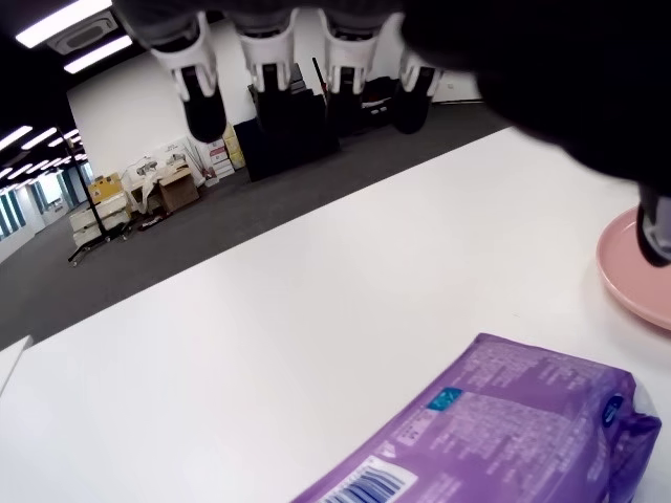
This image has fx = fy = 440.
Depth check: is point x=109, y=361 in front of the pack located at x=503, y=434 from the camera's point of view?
No.
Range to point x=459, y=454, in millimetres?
120 mm.
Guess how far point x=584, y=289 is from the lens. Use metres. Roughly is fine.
0.28 m.
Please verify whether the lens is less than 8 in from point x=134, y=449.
No.
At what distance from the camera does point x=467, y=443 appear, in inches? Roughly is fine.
5 in.
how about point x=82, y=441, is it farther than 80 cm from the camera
No.
